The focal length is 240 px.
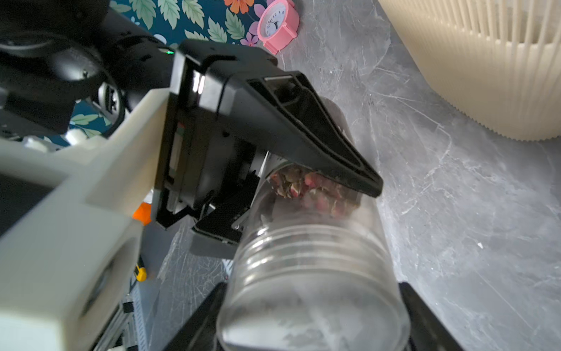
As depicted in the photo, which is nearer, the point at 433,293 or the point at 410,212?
the point at 433,293

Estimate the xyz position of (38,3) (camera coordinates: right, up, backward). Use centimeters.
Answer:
(-9.3, 6.3, -10.0)

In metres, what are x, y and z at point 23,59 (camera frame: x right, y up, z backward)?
(-0.110, 0.047, -0.113)

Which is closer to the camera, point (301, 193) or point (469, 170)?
point (301, 193)

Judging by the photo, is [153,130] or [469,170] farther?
[469,170]

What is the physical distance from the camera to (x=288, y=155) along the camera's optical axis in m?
0.110

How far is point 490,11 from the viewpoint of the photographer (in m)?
0.108

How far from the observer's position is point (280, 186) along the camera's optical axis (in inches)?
4.40

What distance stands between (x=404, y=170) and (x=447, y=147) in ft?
0.202

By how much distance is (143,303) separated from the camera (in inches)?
30.15

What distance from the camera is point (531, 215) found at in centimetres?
23.4

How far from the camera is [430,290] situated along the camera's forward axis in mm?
287

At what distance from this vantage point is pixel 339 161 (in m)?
0.115

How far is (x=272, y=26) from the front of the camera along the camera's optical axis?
0.571m

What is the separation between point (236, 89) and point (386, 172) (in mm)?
311

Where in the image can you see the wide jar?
(314, 266)

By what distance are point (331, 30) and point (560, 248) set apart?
18.97 inches

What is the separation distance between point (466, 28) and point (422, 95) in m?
0.226
